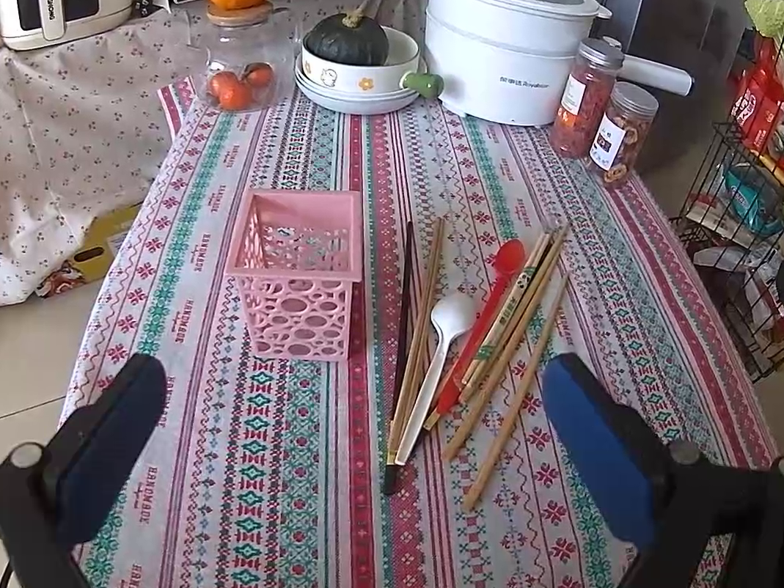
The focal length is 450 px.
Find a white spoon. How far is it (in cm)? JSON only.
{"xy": [439, 349], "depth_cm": 31.6}
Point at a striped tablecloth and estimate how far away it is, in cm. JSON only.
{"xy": [285, 539], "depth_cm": 21.8}
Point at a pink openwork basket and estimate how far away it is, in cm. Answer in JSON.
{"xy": [298, 283], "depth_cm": 25.7}
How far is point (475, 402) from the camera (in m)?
0.287
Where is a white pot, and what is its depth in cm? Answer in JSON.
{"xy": [502, 56], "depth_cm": 47.1}
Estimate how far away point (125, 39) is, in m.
0.565
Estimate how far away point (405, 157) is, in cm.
49.3
